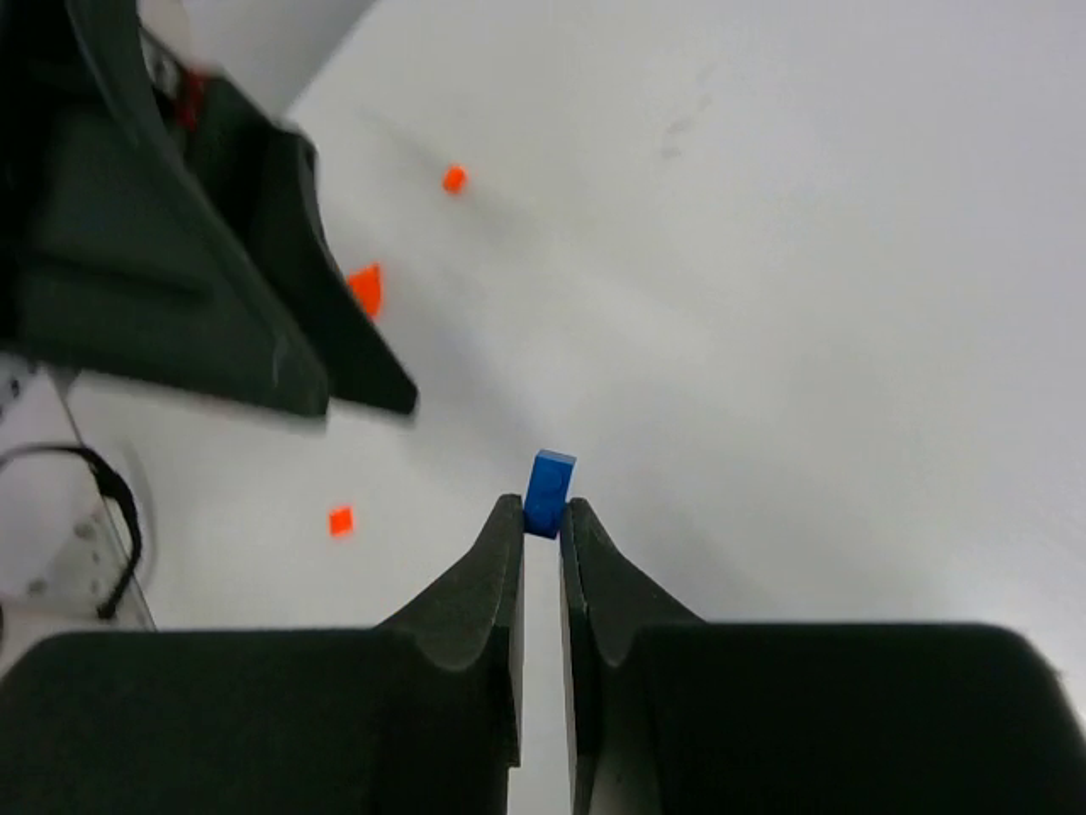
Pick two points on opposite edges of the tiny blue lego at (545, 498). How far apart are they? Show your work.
Real size: about 1.7 cm
Endpoints: (537, 536), (556, 453)
Apparent size = sqrt((556 - 537)^2 + (536 - 453)^2) = 85 px
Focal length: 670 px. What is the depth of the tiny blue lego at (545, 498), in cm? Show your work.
Depth = focal length * real size / apparent size = 670 * 1.7 / 85 = 13.4 cm
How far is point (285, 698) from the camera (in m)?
0.032
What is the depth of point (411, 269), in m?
0.458
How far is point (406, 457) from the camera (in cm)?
41.1
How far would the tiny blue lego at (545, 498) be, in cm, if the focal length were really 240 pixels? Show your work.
Depth = focal length * real size / apparent size = 240 * 1.7 / 85 = 4.8 cm
